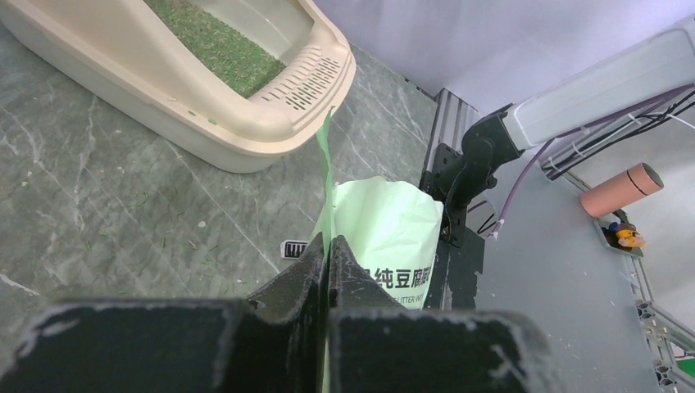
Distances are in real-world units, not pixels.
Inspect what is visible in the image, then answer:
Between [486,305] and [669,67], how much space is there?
325mm

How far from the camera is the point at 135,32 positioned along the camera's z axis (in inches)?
11.13

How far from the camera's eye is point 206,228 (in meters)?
0.352

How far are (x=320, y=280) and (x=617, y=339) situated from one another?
0.700 meters

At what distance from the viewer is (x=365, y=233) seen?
207mm

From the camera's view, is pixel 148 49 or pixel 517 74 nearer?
pixel 148 49

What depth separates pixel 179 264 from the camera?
12.71 inches

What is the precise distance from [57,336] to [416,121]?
64.2cm

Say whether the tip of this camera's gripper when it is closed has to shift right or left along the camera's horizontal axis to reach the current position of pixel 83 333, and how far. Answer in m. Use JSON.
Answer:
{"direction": "left", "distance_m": 0.018}

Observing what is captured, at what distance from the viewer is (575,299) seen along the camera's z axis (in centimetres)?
58.4

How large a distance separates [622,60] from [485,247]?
0.291 metres

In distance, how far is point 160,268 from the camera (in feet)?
1.027

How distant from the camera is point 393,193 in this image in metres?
0.213

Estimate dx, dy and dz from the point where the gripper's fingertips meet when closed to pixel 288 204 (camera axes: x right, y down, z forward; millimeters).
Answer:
(-62, -11, 264)

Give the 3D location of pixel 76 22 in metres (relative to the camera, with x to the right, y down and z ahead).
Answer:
(-0.224, -0.146, 0.290)

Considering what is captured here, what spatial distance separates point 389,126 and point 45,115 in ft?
1.455

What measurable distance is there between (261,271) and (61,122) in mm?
241

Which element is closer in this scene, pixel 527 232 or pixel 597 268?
pixel 527 232

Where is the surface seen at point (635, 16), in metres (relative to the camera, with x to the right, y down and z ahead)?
(0.473, -0.298, 0.573)

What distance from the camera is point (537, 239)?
0.620 meters

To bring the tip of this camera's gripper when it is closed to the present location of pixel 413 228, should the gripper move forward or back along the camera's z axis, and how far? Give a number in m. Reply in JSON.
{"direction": "forward", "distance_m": 0.067}

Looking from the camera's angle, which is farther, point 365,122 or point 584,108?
point 365,122

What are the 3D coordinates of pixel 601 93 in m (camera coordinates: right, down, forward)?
(0.267, -0.110, 0.366)

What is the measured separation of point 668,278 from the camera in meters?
1.070

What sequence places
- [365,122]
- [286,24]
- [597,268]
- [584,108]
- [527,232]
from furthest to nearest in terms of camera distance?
[597,268] → [527,232] → [365,122] → [286,24] → [584,108]

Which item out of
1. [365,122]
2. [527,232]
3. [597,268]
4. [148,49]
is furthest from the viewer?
[597,268]

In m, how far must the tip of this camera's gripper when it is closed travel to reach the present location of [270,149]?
0.209
